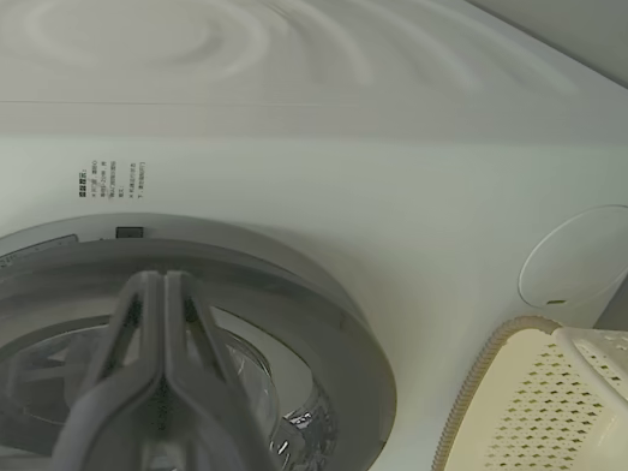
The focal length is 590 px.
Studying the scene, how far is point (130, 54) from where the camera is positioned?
501 millimetres

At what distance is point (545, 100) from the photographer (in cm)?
56.7

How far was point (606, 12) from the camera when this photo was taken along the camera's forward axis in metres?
0.662

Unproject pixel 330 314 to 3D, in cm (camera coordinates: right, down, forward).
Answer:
(0.9, 5.8, 45.8)

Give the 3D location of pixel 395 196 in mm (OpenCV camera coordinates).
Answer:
(56, -29, 473)

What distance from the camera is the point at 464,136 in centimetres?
47.4

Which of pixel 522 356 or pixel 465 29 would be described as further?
pixel 465 29

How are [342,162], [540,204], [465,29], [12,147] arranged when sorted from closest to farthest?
1. [12,147]
2. [342,162]
3. [540,204]
4. [465,29]

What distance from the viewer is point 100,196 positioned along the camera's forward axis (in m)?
0.394

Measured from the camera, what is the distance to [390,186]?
466 mm

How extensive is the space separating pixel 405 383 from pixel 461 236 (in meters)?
0.172

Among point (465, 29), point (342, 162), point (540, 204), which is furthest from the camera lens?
point (465, 29)

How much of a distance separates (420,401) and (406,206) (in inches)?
9.66

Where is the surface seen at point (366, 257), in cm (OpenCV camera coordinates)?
(3.7, 1.8, 49.9)

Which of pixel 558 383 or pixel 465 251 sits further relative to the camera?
pixel 558 383

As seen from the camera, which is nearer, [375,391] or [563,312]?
[375,391]

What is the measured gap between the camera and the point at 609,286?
606 mm

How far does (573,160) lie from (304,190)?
0.676ft

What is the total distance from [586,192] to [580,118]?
0.062 metres

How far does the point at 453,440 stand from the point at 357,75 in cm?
37.0

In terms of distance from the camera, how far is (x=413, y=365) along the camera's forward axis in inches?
23.52

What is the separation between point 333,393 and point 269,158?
0.224m

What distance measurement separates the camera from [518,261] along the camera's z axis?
553mm
